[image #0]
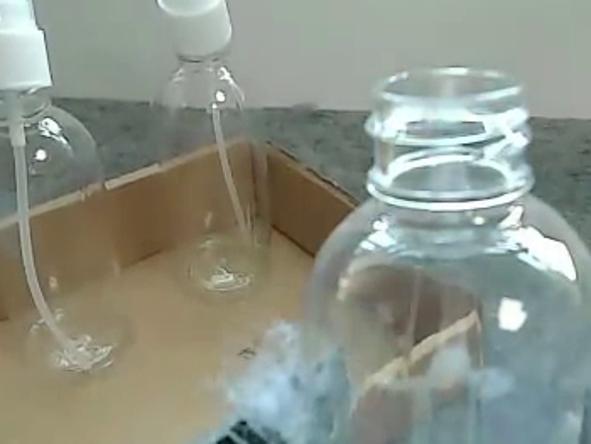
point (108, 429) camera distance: 26.9 centimeters
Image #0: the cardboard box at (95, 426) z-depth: 27.0 centimeters
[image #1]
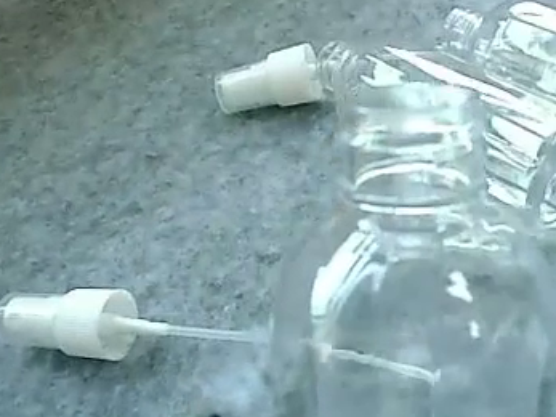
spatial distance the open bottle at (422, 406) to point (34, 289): 21.0 centimeters
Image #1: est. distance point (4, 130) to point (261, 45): 12.6 centimeters
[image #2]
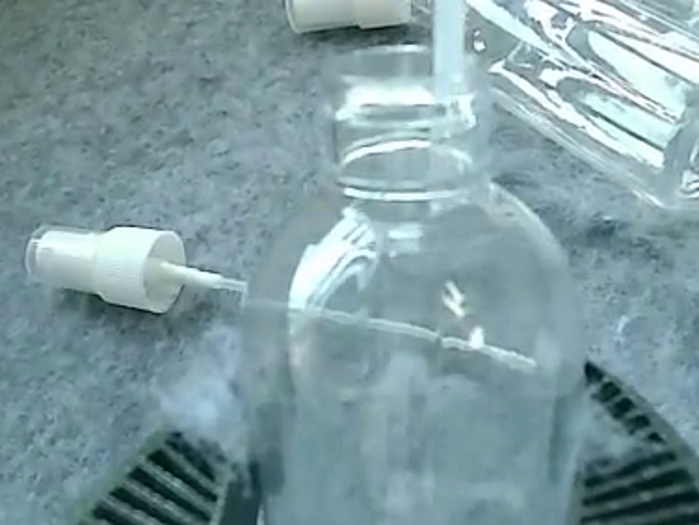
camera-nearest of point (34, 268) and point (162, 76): point (34, 268)
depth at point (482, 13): 24.4 centimeters
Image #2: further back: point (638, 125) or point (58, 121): point (58, 121)
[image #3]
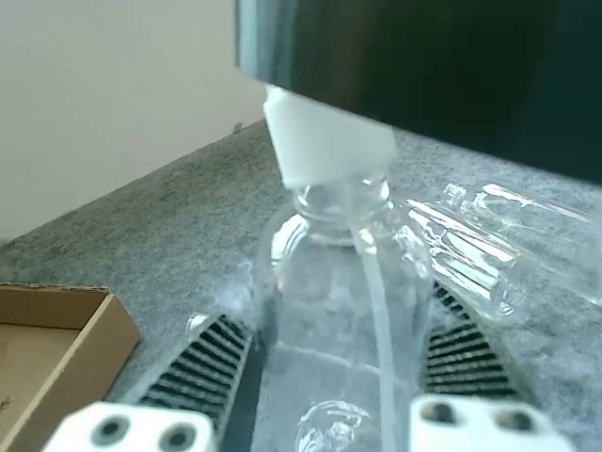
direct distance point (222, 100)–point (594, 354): 41.0 centimeters
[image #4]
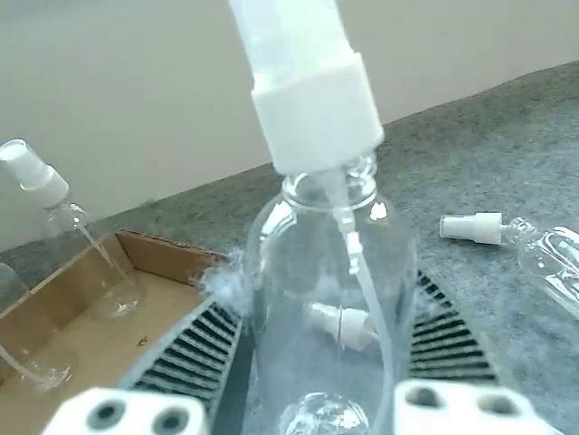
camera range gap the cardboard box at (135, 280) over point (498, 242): 4.5 centimeters
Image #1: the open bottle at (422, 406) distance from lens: 9.9 centimeters
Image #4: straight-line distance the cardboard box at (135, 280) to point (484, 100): 44.2 centimeters
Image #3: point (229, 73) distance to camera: 46.9 centimeters
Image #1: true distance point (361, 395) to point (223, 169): 19.9 centimeters
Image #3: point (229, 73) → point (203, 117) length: 5.5 centimeters
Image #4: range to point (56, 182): 26.0 centimeters
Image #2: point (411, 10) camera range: 28.2 centimeters
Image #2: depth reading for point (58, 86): 31.2 centimeters
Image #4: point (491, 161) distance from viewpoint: 38.6 centimeters
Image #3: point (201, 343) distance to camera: 10.3 centimeters
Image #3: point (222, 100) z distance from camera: 47.8 centimeters
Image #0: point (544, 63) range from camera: 43.8 centimeters
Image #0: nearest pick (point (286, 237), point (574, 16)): point (286, 237)
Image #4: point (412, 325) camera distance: 9.7 centimeters
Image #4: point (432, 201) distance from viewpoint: 35.6 centimeters
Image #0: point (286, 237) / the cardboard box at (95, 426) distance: 12.5 centimeters
